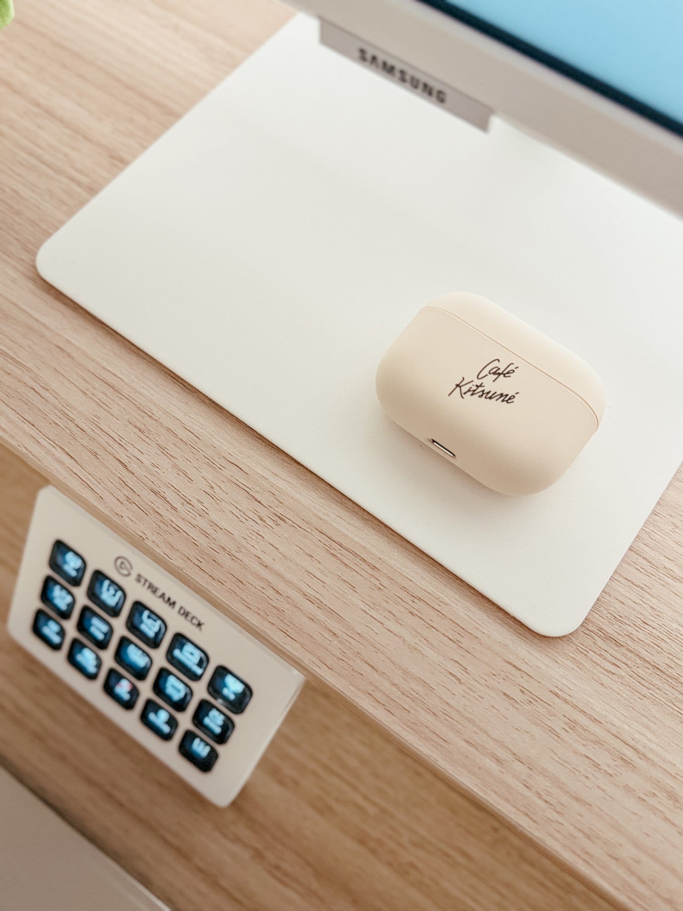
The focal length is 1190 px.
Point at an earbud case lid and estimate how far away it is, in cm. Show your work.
Location: (491, 393)
Edge pixels: (396, 340), (583, 444)
Apparent size = √((583 - 396)² + (444 - 340)²) = 214 px
Real size ≈ 6.0 cm
Depth = focal length · real size / apparent size = 1190 · 6.0 / 214 = 33.4 cm
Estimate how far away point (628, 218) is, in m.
0.391
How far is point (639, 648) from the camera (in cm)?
33.2
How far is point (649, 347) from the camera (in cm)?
36.9
